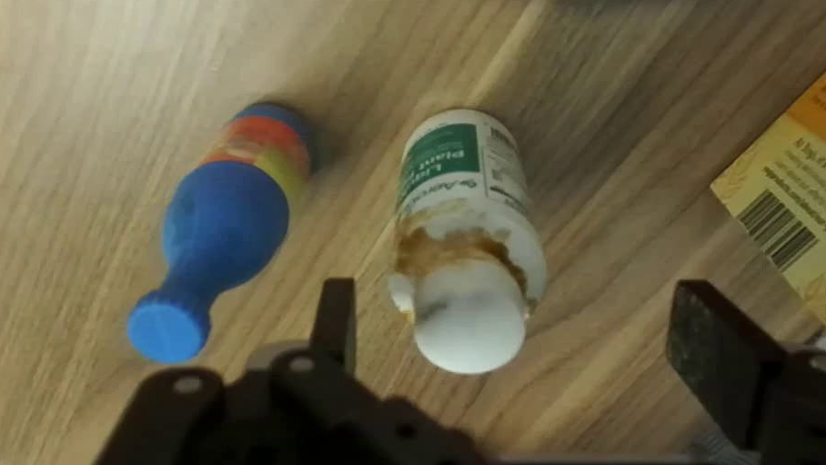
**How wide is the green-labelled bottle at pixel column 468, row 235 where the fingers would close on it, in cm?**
about 3.9 centimeters

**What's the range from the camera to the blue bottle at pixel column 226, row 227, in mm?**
about 170 millimeters

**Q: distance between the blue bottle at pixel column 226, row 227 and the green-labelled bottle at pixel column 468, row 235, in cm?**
about 6.2 centimeters

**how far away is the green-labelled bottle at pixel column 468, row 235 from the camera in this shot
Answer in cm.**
about 16.6 centimeters

